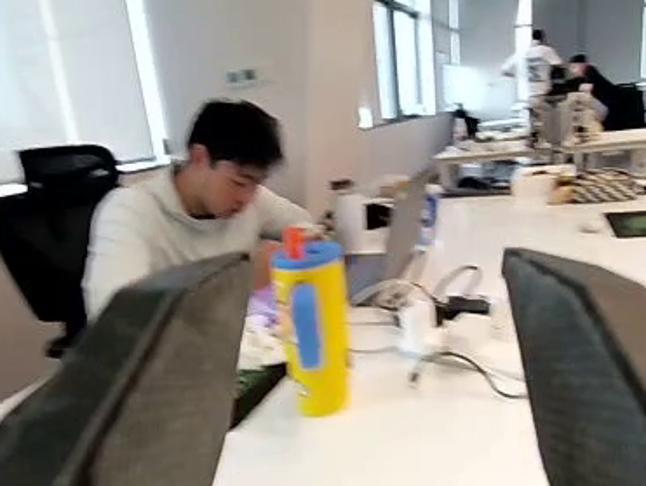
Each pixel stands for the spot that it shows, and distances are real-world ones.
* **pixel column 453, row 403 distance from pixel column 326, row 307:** 190 millimetres
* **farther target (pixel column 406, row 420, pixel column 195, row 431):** Pixel column 406, row 420
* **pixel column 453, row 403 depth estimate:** 614 millimetres
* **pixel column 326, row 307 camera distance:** 602 millimetres
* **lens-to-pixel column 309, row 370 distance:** 611 millimetres
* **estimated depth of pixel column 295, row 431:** 607 millimetres
